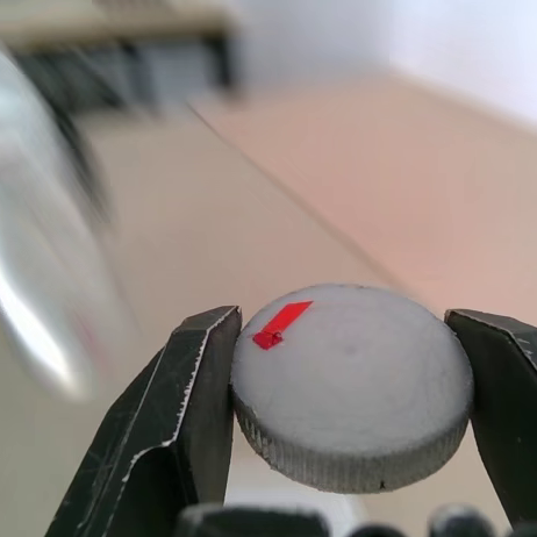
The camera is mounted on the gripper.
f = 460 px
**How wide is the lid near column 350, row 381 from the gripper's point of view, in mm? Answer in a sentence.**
Side to side, the width of the lid near column 350, row 381 is about 43 mm.

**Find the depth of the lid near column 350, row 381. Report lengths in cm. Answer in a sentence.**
The lid near column 350, row 381 has a depth from the camera of 8.2 cm.

